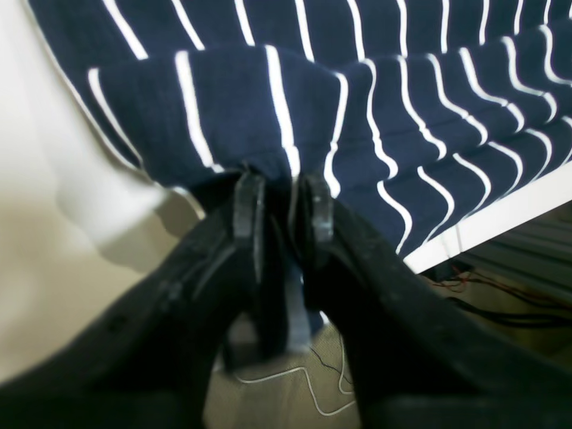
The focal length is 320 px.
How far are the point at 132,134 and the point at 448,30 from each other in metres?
0.16

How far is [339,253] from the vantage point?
7.8cm

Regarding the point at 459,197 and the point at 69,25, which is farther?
the point at 459,197

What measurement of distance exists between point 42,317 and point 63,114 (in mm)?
93

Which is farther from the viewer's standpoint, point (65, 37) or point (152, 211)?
point (152, 211)

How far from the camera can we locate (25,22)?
0.13 m

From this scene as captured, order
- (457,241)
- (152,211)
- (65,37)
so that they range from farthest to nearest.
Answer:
(457,241)
(152,211)
(65,37)

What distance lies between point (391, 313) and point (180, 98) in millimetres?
99

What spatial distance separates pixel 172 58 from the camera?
0.11 m

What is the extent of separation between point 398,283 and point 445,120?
136mm

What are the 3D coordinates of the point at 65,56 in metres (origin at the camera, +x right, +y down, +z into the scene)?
(-0.077, -0.055, 0.112)

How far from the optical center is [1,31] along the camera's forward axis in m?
0.13

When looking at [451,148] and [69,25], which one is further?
[451,148]

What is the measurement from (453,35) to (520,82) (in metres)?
0.07

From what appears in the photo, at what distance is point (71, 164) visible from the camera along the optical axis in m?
0.14

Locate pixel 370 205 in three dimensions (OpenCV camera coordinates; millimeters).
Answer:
(39, -4, 151)

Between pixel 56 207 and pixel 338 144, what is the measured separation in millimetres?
129

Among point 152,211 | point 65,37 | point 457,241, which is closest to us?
point 65,37

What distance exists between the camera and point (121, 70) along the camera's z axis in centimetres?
11.1

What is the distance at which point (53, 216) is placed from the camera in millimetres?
143

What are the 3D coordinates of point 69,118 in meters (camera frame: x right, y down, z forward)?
(-0.093, -0.041, 0.138)

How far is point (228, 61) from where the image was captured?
0.12 metres

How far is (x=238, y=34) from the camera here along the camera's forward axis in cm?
12.7
